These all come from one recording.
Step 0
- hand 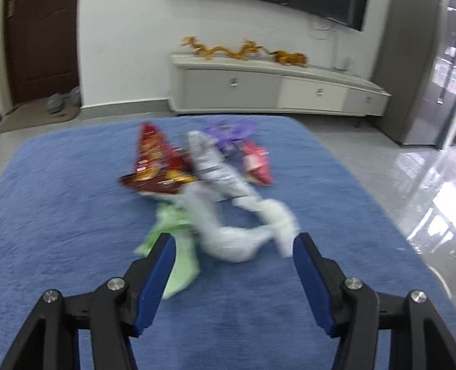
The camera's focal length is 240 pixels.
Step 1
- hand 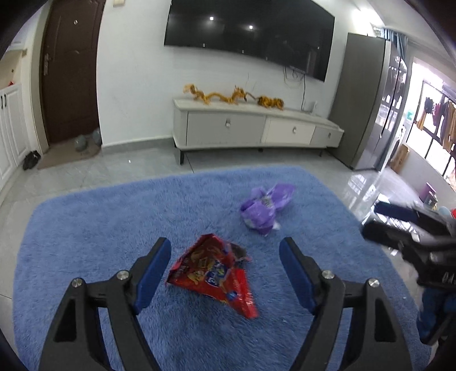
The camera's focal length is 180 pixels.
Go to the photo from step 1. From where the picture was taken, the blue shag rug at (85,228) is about 177 millimetres away.
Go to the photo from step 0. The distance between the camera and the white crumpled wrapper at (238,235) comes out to 219 millimetres.
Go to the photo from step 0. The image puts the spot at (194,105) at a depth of 1278 millimetres.
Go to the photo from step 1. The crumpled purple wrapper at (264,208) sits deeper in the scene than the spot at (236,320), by 66 millimetres.
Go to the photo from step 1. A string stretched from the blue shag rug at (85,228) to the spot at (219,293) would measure 193 millimetres.
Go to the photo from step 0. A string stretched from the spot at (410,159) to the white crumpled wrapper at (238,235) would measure 2071 millimetres.
